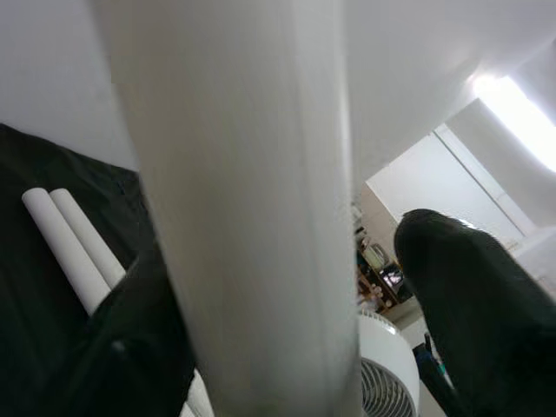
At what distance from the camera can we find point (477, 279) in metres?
0.067

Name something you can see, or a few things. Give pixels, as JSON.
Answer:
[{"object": "white fan", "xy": [386, 373]}]

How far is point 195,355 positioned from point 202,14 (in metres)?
0.060

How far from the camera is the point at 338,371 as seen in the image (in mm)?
67

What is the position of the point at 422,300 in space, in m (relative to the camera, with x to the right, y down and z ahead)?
(0.033, 0.022, 0.084)

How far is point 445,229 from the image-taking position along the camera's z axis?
7.8cm

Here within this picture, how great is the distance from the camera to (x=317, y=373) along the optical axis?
0.212ft

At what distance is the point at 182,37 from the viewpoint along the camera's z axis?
0.056 meters

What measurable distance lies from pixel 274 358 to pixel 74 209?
53.7 centimetres

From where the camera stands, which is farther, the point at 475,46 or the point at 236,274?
the point at 475,46

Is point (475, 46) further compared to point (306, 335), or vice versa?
point (475, 46)

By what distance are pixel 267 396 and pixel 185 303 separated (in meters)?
0.023

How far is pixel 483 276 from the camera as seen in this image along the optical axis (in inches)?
2.61

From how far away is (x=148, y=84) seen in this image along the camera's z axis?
6.1cm

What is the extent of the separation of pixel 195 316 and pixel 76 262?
1.468 feet

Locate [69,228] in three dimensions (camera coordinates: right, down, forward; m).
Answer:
(-0.288, 0.028, 0.476)

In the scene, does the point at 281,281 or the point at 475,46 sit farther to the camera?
the point at 475,46

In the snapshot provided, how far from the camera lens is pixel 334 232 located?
6.5 centimetres
